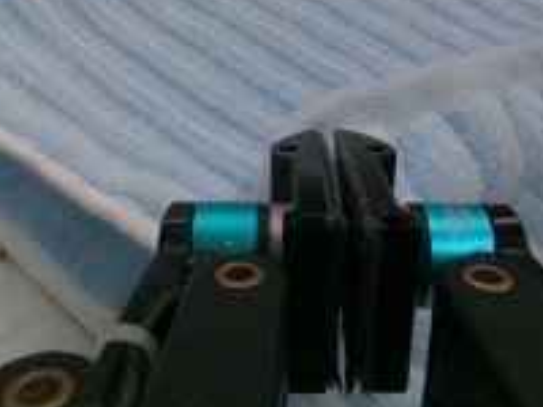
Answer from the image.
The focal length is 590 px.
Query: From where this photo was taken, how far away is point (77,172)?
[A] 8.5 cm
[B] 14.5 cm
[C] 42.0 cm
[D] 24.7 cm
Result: B
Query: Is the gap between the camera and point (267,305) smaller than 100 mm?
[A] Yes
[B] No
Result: A
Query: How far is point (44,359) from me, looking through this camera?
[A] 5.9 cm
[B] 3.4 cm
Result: A
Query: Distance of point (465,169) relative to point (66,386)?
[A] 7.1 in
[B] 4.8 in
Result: B
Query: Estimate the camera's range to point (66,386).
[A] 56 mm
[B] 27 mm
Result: A
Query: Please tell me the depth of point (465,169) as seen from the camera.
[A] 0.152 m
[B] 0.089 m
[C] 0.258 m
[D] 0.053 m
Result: A
